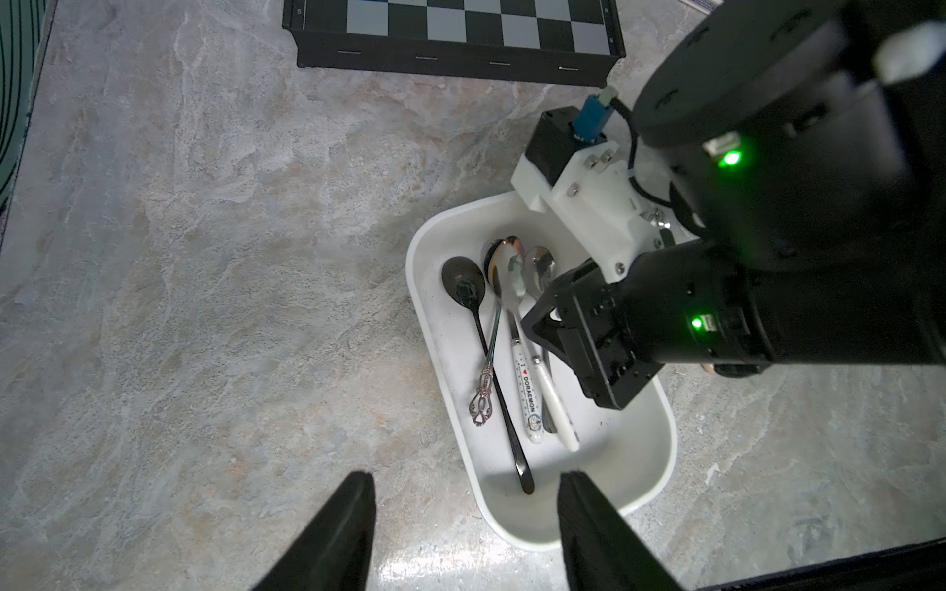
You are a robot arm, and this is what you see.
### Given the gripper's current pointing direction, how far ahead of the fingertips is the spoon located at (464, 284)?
22.3cm more.

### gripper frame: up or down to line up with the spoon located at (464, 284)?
It's down.

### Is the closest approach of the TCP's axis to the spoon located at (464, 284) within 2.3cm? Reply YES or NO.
NO

